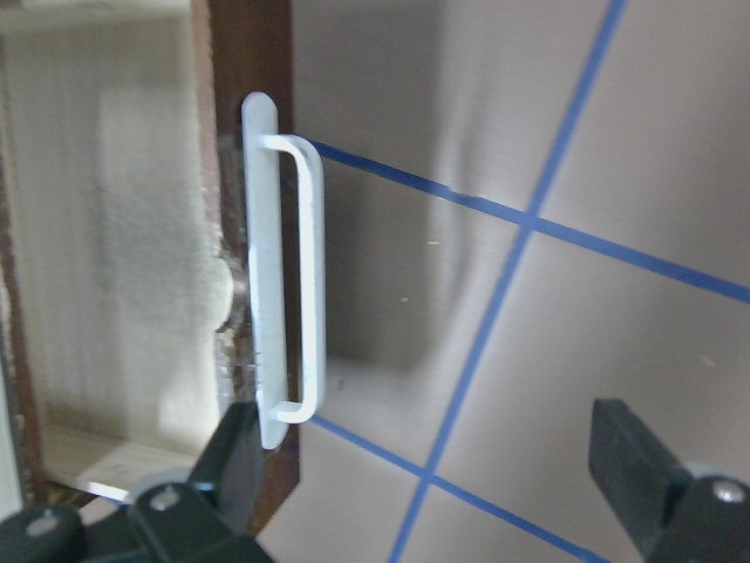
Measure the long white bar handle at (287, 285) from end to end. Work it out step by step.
Actual size ≈ 16.0 cm
Edge pixels: (281, 135), (294, 422)
Apparent size = sqrt((294 - 281)^2 + (422 - 135)^2) = 287 px
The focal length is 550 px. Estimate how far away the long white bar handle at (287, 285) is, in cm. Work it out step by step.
Depth = focal length * actual size / apparent size = 550 * 16.0 / 287 = 30.7 cm
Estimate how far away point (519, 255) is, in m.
0.398
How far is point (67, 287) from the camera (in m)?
0.401
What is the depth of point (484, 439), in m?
0.443
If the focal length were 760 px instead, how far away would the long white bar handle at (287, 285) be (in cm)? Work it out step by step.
Depth = focal length * actual size / apparent size = 760 * 16.0 / 287 = 42.4 cm
